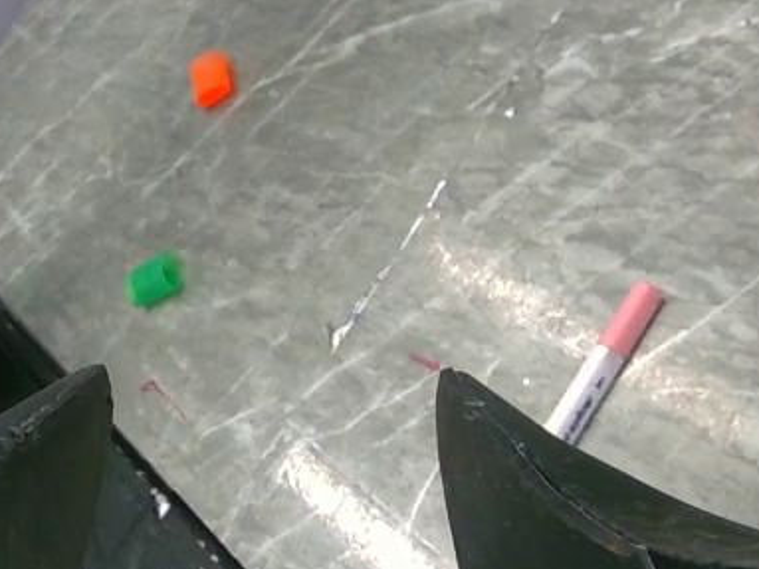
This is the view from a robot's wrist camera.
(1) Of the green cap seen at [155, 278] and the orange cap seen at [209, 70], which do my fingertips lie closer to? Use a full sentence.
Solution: For the green cap seen at [155, 278] versus the orange cap seen at [209, 70], the item nearer the tool tip is the green cap.
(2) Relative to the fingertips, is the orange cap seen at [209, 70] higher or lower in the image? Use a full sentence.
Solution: The orange cap seen at [209, 70] is higher in the image.
